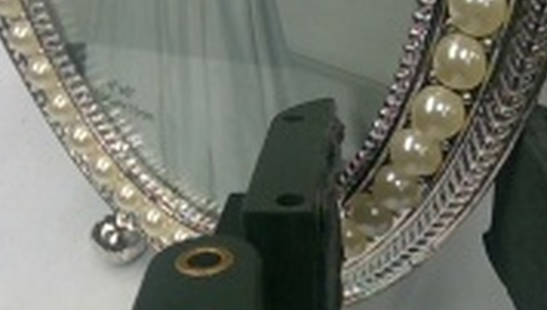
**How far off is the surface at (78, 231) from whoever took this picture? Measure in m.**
Roughly 0.181 m from the viewpoint.

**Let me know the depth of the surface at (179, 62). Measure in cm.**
Roughly 12.8 cm.

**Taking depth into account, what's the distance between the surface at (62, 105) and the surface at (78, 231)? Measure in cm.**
Around 4.5 cm, point to point.

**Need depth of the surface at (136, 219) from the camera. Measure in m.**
Estimated at 0.148 m.

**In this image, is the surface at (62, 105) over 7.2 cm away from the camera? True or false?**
True

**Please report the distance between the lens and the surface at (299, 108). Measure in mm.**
I'd estimate 106 mm.

